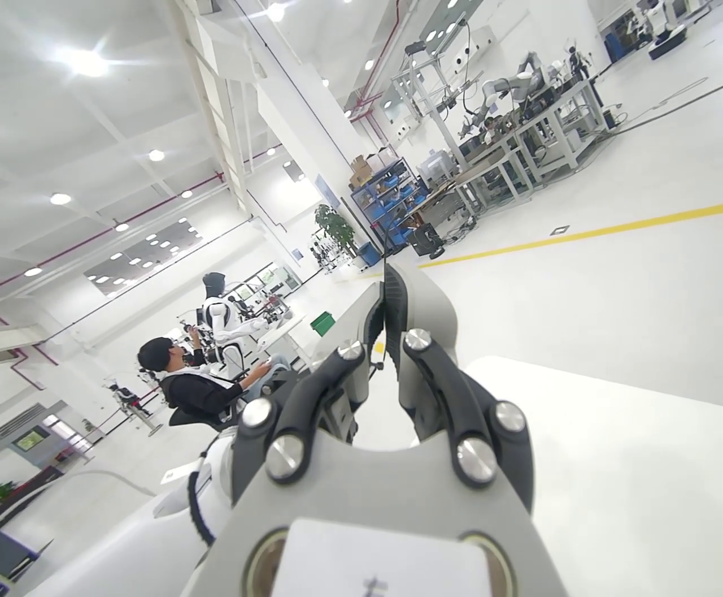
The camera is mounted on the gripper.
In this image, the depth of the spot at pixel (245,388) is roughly 182.5 centimetres.
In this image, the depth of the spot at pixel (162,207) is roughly 575.4 centimetres.
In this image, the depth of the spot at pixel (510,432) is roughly 6.3 centimetres.
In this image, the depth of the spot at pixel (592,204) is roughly 218.9 centimetres.
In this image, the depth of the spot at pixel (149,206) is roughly 559.6 centimetres.
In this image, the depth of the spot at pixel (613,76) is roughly 441.3 centimetres.
